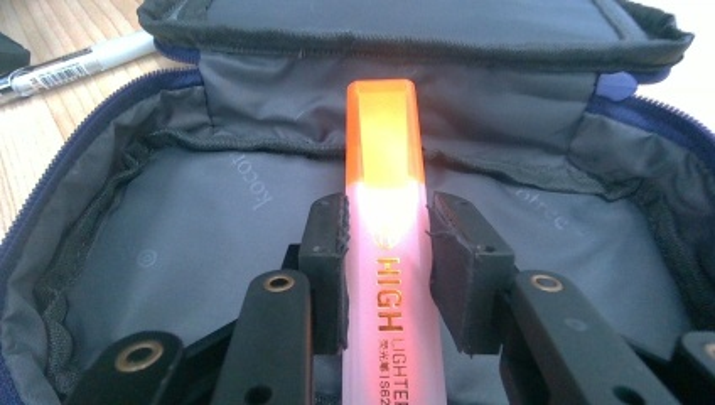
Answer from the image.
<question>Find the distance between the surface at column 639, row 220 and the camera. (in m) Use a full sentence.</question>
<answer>The distance from the camera to the surface at column 639, row 220 is 0.135 metres.</answer>
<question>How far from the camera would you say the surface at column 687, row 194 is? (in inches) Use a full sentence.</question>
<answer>In this image, the depth of the surface at column 687, row 194 is roughly 4.8 inches.</answer>
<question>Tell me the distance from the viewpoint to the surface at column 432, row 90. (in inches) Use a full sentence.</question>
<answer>In this image, the depth of the surface at column 432, row 90 is roughly 5.6 inches.</answer>
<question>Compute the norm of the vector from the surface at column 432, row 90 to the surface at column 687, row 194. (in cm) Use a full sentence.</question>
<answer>The vector from the surface at column 432, row 90 to the surface at column 687, row 194 has a length of 9.4 centimetres.</answer>
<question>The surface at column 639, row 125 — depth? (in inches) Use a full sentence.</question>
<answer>Along the camera's viewing axis, the surface at column 639, row 125 is 5.1 inches out.</answer>
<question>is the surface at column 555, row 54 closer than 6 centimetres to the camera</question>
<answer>no</answer>
